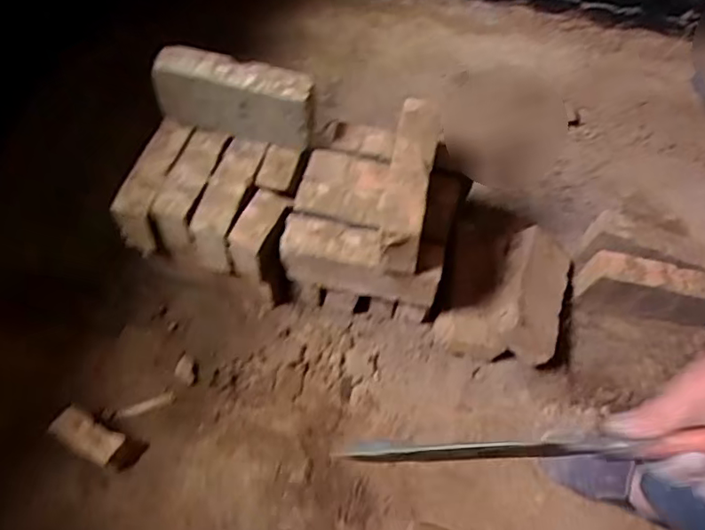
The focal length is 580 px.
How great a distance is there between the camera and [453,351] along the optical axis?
1.024 meters

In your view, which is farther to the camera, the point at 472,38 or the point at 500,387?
the point at 472,38

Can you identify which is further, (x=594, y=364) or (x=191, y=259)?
(x=594, y=364)

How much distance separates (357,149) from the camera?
977 mm

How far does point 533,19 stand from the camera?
1637 mm

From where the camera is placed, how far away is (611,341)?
1.100 meters

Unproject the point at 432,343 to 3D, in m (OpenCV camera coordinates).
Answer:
(0.142, 0.139, 1.030)

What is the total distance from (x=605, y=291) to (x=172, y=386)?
78.5cm

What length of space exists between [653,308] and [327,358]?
617mm

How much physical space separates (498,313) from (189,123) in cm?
60.5

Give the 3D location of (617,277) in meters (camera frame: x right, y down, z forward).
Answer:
(0.476, 0.023, 1.044)

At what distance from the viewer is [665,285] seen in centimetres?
103.4

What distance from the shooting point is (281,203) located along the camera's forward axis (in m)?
0.902

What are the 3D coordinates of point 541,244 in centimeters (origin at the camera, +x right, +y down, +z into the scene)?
(34.6, -3.7, 106.5)

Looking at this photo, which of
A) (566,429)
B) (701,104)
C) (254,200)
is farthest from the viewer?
(701,104)

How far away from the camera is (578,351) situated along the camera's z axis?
1080 millimetres

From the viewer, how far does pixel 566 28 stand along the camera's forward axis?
64.73 inches

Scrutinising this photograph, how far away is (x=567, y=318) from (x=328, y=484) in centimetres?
53.6

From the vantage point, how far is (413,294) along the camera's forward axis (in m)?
0.918

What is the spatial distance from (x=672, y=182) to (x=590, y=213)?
29.3 centimetres

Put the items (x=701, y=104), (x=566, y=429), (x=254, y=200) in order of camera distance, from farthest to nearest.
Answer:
(x=701, y=104), (x=566, y=429), (x=254, y=200)

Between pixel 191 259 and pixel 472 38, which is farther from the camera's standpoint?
pixel 472 38

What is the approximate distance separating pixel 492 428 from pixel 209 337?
0.525 meters
